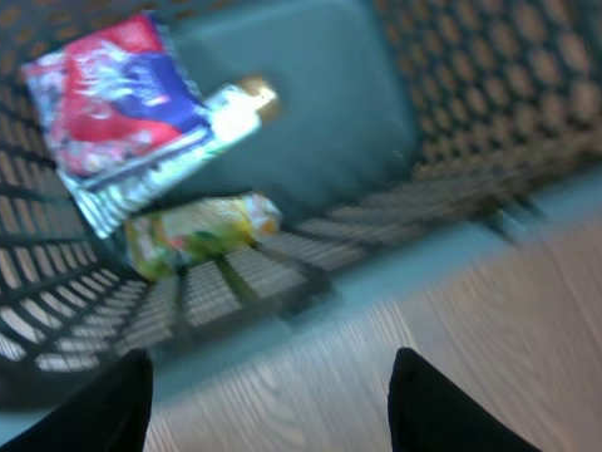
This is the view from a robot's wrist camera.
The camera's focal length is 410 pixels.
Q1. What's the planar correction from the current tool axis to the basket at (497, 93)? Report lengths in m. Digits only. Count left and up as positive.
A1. [-0.192, 0.025]

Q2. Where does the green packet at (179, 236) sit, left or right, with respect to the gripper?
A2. left

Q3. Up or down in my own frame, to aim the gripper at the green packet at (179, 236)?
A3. down

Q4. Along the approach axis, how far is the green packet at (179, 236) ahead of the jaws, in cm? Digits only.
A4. 23.8

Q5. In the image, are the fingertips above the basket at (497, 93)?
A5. no

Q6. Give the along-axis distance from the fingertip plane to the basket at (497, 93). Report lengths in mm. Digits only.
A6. 278

